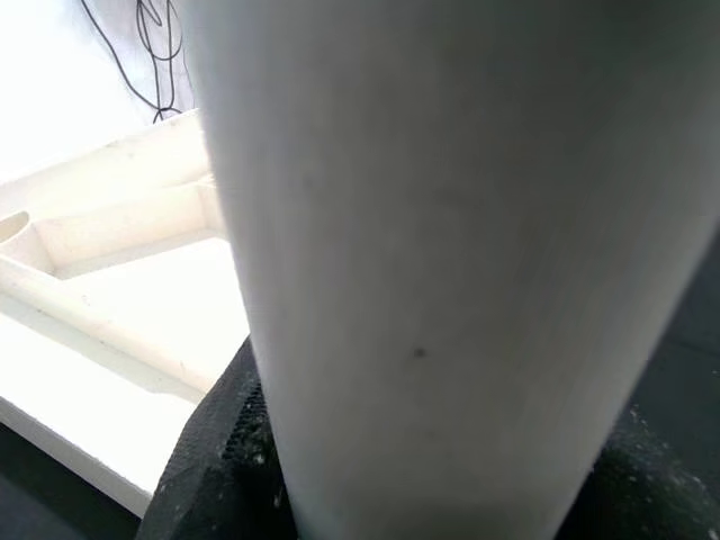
<question>How far off is the surface at (442,221) from whoever took this picture (cm)? Digits only.</question>
<answer>4.4</answer>
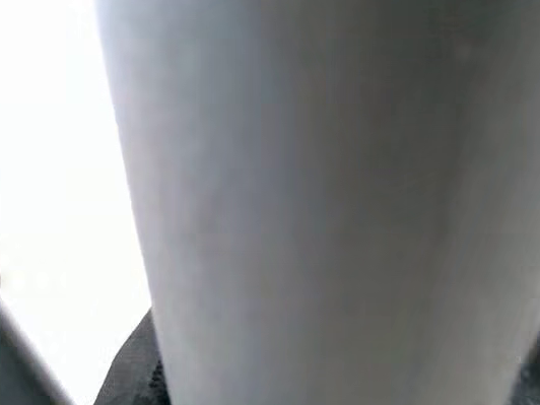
<question>How far off is the surface at (469,316) from whoever took this picture (cm)? Digits only.</question>
<answer>5.3</answer>
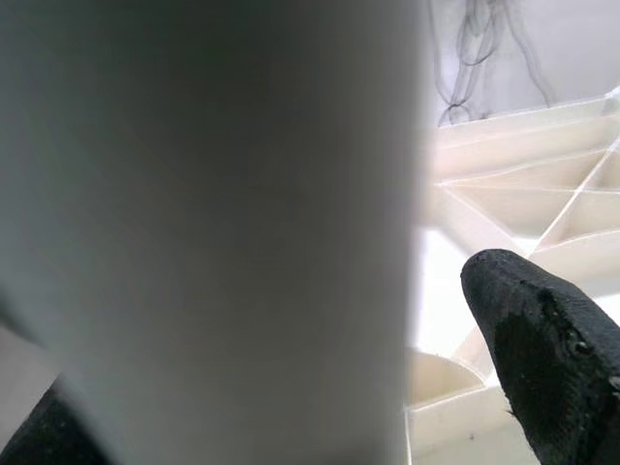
<question>How far off is the surface at (271,291) from whoever took this picture (cm)? Digits only.</question>
<answer>7.7</answer>
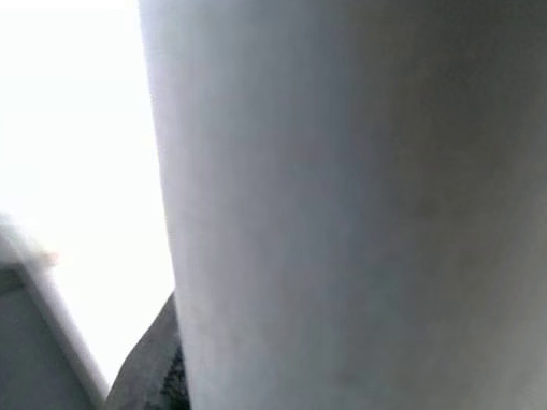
<question>How far off is the surface at (384,298) from whoever took this picture (cm)? Digits only.</question>
<answer>4.8</answer>
